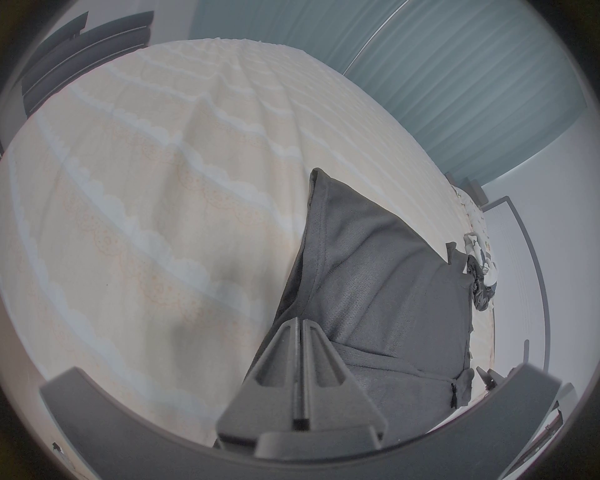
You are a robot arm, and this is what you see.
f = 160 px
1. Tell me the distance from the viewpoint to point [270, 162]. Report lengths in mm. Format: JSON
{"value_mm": 152}
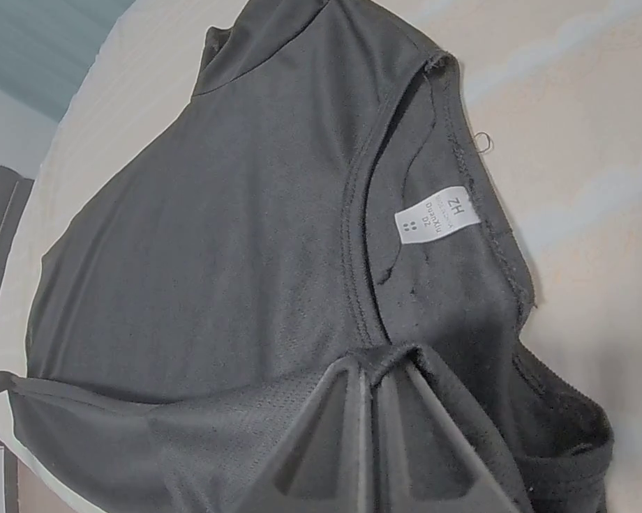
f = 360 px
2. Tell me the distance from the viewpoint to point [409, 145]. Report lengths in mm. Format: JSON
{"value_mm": 164}
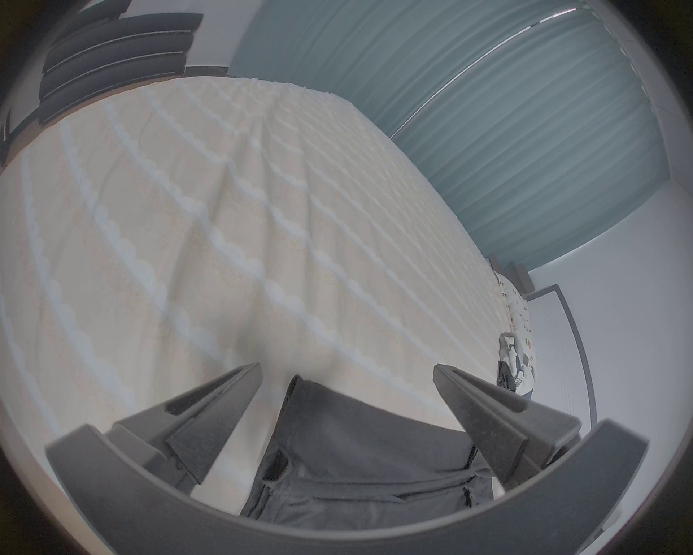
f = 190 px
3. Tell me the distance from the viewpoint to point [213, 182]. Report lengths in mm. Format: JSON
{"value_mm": 167}
